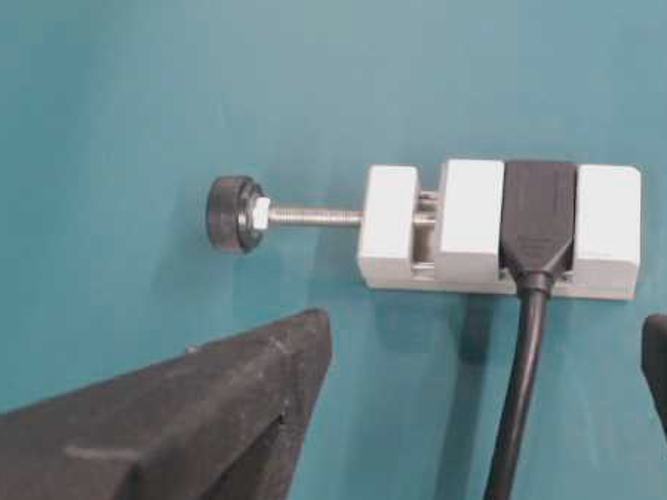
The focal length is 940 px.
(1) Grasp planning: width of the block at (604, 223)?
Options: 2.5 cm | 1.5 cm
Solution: 1.5 cm
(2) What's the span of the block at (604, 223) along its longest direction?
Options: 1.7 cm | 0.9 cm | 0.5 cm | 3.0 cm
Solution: 3.0 cm
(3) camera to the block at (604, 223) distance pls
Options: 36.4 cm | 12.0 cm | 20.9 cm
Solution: 20.9 cm
